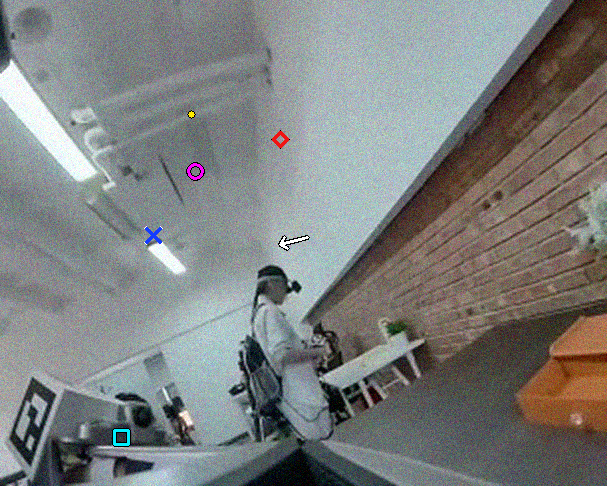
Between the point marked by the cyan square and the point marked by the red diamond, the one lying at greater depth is the point marked by the red diamond.
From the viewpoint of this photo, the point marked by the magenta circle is 3.04 m away.
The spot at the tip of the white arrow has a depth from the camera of 3.92 m.
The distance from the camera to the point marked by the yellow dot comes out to 1.93 m.
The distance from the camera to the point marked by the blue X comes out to 3.16 m.
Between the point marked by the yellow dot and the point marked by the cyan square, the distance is 2.13 m.
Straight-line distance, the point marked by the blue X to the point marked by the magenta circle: 0.84 m.
